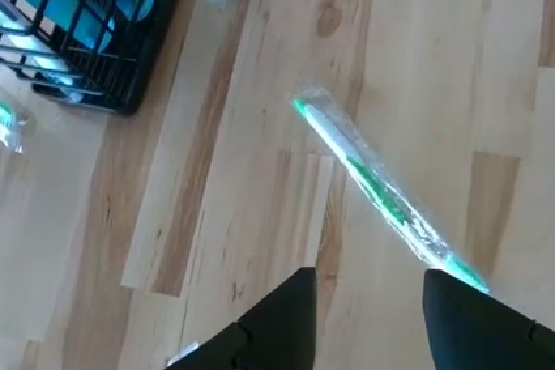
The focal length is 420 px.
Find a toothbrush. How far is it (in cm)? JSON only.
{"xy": [317, 109], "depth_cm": 30.1}
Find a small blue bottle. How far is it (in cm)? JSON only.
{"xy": [92, 26], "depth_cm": 28.4}
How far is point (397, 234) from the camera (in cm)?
28.1
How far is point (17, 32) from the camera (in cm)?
24.0
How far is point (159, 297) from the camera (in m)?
0.29
